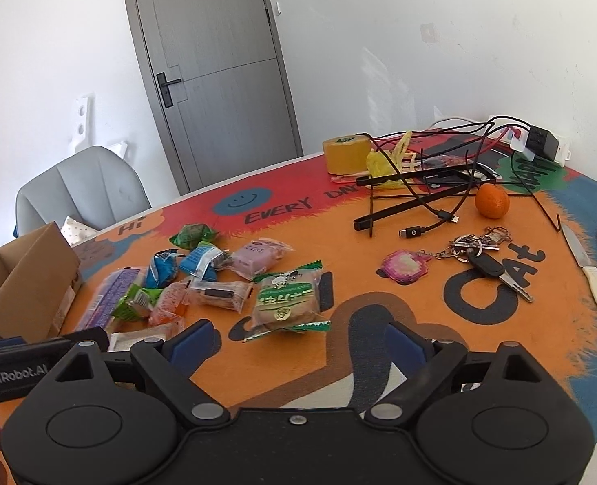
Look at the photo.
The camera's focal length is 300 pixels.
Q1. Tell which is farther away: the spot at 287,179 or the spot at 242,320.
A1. The spot at 287,179

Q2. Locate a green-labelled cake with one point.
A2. 287,302

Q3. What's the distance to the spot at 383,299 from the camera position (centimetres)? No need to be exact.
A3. 24 centimetres

